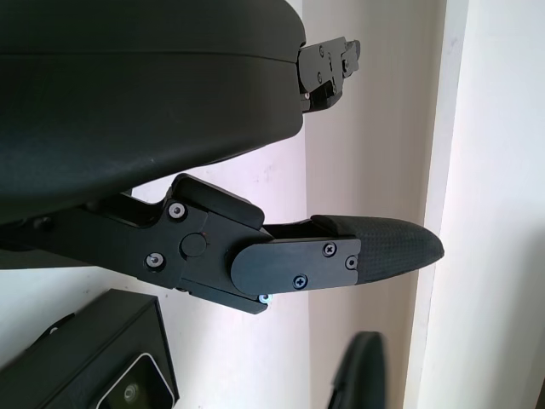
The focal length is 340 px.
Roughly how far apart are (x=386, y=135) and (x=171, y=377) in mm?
342

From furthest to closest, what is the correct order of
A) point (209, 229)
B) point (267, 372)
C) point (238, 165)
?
point (267, 372) → point (238, 165) → point (209, 229)

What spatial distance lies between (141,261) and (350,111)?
0.38 metres

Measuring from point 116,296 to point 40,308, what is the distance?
3.1 centimetres

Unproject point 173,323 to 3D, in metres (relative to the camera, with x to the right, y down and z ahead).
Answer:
(-0.065, 0.081, 0.219)

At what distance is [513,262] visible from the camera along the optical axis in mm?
417

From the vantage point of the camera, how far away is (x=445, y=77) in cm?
33.5

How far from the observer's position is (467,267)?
422mm

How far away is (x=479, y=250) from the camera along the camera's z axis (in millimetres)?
414

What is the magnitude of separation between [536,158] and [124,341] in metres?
0.45

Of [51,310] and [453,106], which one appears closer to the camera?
[51,310]

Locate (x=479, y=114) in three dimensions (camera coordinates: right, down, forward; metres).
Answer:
(0.230, -0.096, 0.368)

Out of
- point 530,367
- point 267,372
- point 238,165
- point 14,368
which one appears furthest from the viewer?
point 530,367

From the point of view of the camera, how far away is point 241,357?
0.31 metres

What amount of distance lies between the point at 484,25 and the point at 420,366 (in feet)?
1.33

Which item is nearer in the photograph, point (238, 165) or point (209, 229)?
point (209, 229)

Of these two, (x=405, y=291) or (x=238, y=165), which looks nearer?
(x=238, y=165)

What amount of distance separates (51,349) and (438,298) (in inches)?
17.29

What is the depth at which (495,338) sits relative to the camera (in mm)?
453

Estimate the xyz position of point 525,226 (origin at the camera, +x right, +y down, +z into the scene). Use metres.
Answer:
(0.308, 0.031, 0.402)

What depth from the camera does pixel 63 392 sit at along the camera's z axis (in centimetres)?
11.6

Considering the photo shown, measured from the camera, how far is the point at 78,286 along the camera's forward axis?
0.15 meters

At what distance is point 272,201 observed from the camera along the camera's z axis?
35.2cm
